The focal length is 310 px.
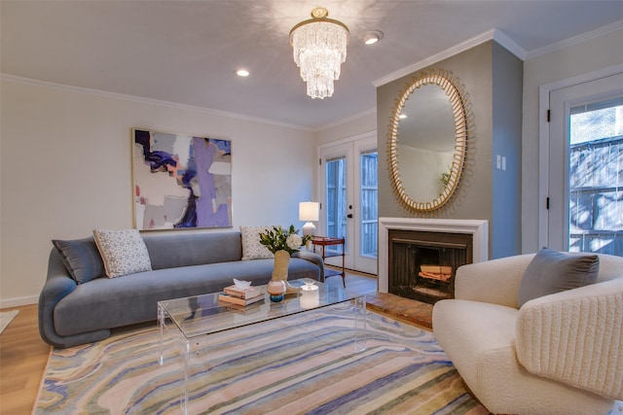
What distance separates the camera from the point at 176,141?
402 cm

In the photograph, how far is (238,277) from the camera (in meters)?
2.90

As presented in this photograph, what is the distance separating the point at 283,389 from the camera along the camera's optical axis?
1718 mm

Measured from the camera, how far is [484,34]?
246 cm

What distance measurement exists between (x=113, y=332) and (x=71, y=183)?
1887 mm

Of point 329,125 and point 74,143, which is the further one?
point 329,125

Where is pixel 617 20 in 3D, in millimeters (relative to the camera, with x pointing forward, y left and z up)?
(2297, -2261, 1380)

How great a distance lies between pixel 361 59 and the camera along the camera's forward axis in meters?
2.87

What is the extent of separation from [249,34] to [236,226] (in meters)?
2.74

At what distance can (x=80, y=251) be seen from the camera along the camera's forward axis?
8.74ft

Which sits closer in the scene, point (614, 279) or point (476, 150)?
point (614, 279)

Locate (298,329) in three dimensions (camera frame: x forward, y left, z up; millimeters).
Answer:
(2551, 108, -1006)

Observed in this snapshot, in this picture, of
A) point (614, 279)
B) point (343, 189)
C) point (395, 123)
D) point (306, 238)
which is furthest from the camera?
point (343, 189)

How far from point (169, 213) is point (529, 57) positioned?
4.20 m

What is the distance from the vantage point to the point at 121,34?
240 centimetres

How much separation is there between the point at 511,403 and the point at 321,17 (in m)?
2.41

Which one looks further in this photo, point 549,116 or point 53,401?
point 549,116

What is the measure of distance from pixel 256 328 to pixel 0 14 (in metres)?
2.91

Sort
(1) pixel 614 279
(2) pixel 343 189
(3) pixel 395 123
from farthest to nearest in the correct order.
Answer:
(2) pixel 343 189 > (3) pixel 395 123 > (1) pixel 614 279

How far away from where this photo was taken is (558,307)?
1.25 meters

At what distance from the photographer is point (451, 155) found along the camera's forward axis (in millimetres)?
2773

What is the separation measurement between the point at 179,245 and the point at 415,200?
8.26 feet

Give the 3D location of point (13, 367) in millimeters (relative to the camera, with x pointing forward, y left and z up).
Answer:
(1991, 1910, -1028)
